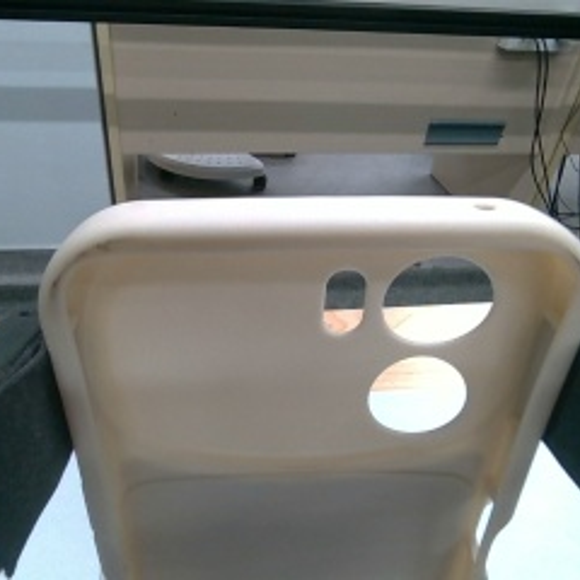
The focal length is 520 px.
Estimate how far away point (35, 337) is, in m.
0.078
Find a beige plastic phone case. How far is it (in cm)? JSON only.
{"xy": [254, 482], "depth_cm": 9.0}
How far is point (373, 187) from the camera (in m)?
1.957
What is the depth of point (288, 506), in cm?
9.2
